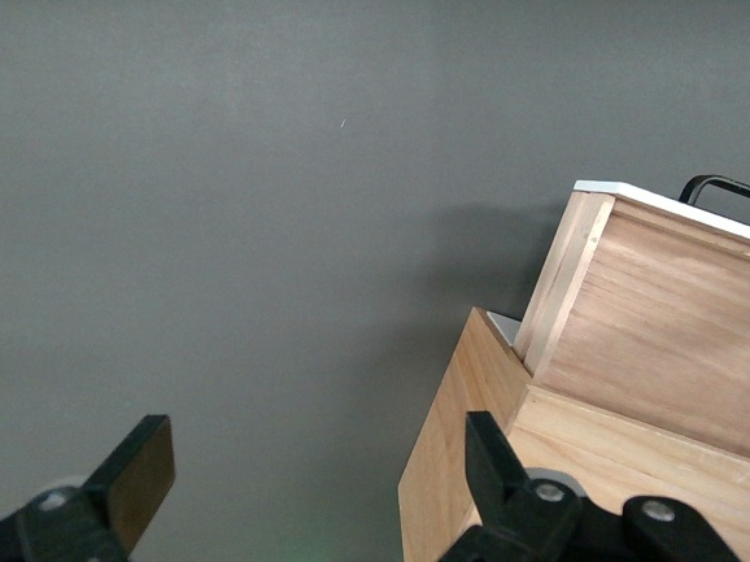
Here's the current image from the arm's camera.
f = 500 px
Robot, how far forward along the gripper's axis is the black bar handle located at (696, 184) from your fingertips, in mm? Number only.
247
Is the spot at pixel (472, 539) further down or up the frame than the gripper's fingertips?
down
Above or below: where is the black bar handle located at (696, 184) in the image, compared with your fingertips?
above
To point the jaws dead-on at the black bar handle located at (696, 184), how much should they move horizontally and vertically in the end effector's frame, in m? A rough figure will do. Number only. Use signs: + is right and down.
(+0.29, -0.10)
